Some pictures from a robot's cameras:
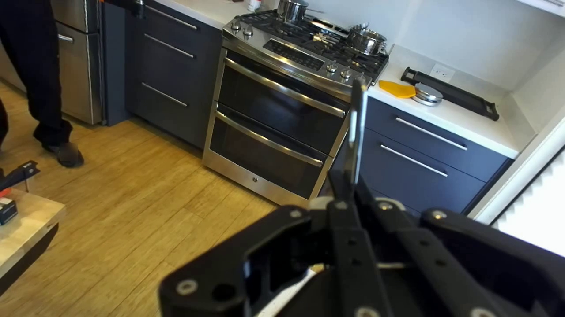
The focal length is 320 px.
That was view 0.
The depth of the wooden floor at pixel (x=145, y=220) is 1.7 m.
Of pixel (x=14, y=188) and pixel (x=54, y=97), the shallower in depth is pixel (x=14, y=188).
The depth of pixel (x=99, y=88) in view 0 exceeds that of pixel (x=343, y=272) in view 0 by 2.0 m.
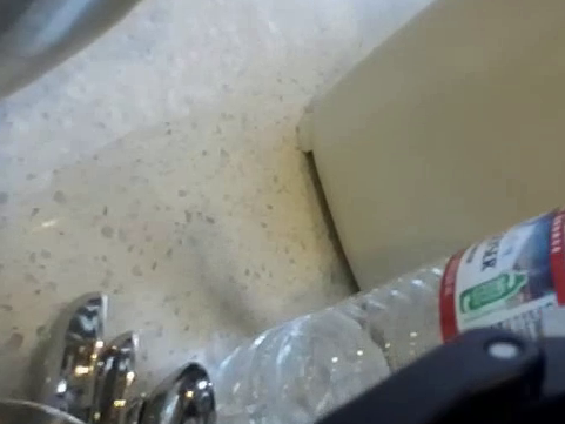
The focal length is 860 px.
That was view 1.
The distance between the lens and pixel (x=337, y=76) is 0.4 m.
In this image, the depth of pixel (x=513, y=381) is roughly 0.1 m.
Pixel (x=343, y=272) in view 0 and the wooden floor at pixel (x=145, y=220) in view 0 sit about 1.8 m from each other.
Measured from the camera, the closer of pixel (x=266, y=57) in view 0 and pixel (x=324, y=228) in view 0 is pixel (x=324, y=228) in view 0.
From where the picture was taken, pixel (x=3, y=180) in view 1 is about 0.3 m away.
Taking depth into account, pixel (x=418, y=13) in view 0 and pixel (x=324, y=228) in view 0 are 2.1 m apart.
